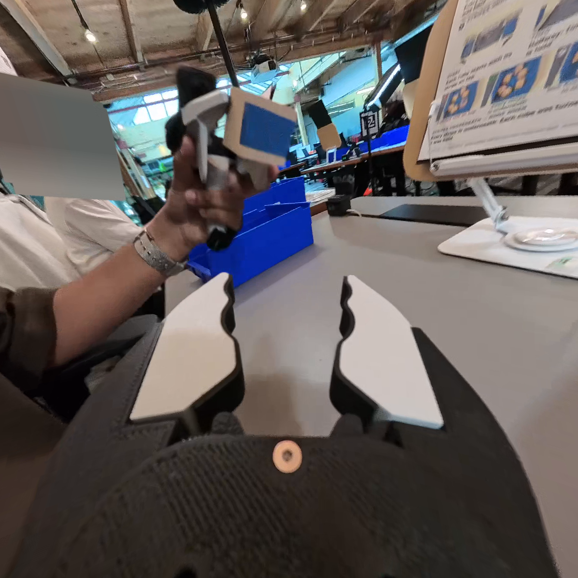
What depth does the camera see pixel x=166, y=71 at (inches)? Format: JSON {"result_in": 192.4}
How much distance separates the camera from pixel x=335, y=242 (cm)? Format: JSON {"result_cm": 59.9}
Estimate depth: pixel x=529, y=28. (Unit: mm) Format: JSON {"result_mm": 255}
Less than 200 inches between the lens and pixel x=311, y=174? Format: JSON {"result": true}
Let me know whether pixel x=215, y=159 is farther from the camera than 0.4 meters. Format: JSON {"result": false}
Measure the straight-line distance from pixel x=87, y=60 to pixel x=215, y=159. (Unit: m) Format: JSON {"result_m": 6.730}
